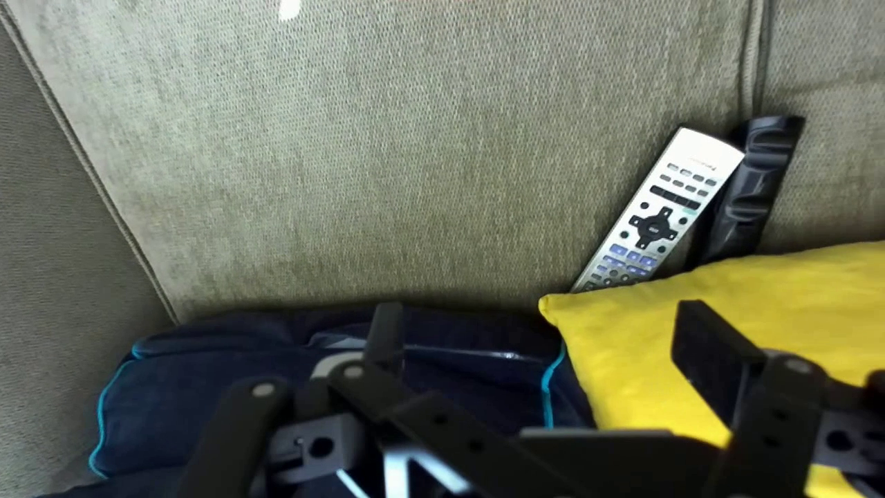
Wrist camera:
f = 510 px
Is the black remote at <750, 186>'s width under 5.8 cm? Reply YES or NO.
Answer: YES
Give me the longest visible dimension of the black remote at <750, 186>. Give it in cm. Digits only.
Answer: 10.6
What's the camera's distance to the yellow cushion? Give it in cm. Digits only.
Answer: 34.1
